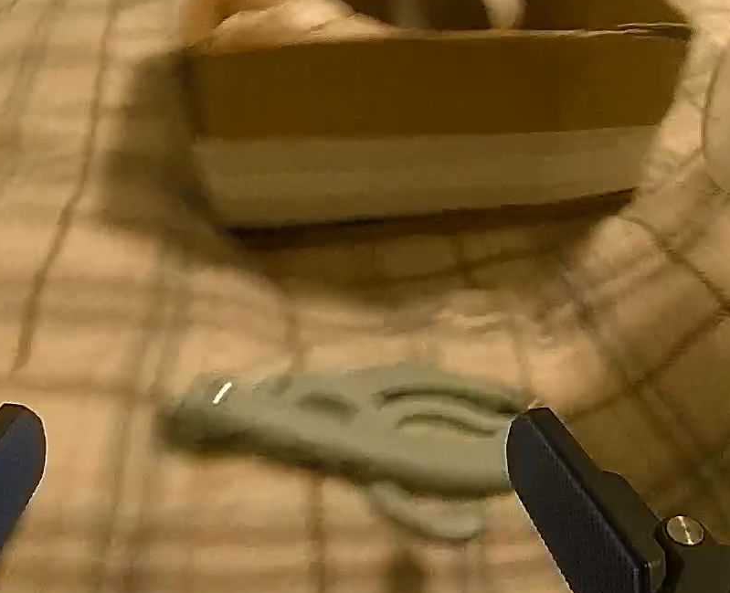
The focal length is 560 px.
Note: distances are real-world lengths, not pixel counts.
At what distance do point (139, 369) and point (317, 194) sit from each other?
0.362 feet

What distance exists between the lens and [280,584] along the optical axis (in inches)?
4.49

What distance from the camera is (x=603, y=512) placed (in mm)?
77

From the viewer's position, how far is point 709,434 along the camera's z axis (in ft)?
0.54

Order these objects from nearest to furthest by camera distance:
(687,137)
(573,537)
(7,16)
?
(573,537) < (687,137) < (7,16)

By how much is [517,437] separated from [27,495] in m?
0.10

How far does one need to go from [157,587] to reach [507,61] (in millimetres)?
195

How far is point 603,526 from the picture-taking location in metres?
0.07

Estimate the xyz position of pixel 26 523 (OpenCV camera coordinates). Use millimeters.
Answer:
(-75, 54, 104)

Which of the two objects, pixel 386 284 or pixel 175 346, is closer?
pixel 175 346

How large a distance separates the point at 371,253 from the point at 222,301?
90 mm

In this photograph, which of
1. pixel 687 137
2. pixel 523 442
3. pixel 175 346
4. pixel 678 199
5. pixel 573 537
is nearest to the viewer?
pixel 573 537

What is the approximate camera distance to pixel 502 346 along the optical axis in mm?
213

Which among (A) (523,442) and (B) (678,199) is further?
(B) (678,199)

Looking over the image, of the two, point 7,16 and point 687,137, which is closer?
point 687,137

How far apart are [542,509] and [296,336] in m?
0.12

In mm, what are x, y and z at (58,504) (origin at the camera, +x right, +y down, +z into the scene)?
(-69, 51, 111)

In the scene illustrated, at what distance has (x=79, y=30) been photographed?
1.006 ft

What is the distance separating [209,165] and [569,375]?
0.545 feet

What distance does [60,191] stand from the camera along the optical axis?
0.21 meters

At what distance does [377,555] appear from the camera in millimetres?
129

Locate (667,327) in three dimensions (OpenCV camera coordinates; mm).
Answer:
(121, 14, 201)

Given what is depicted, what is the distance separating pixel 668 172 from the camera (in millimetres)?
260
